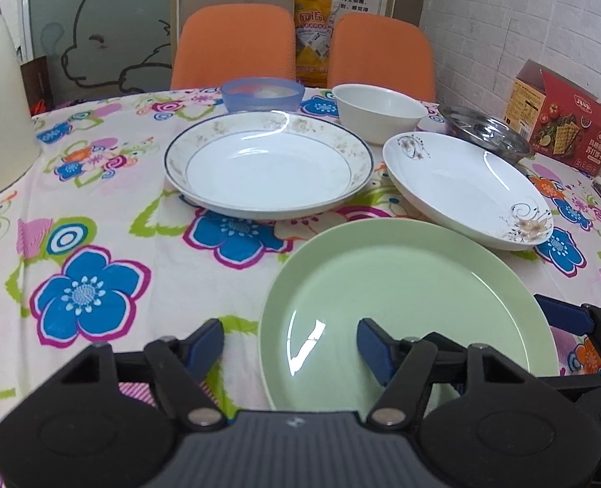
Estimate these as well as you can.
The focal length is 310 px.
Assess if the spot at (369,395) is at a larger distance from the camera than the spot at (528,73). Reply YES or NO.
NO
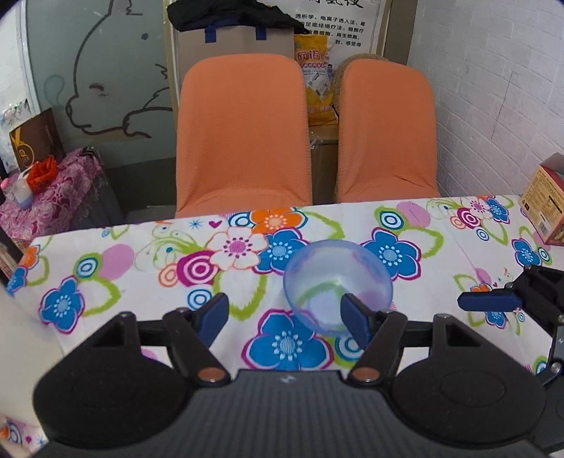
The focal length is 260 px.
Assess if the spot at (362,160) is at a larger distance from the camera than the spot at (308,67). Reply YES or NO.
NO
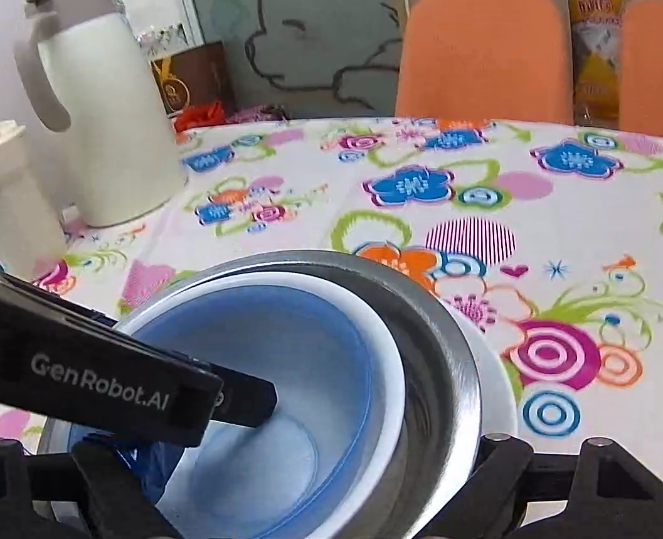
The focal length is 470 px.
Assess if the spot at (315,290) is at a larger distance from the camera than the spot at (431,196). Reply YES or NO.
NO
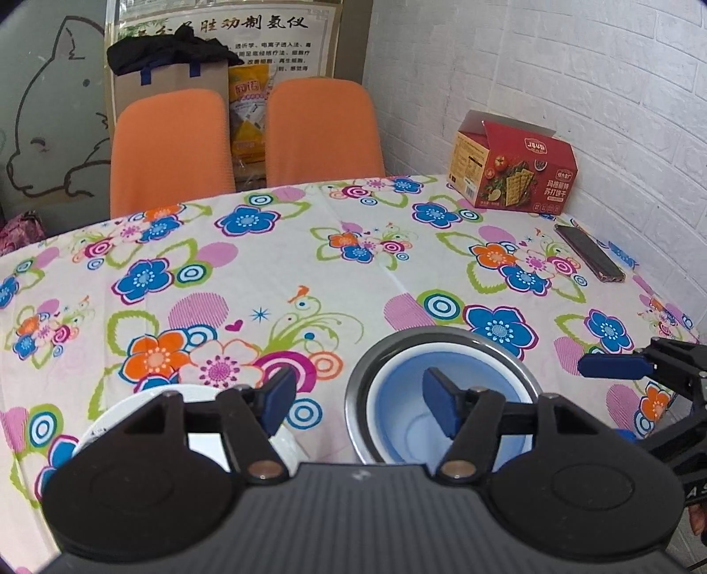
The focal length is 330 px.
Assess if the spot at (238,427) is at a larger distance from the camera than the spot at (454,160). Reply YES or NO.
NO
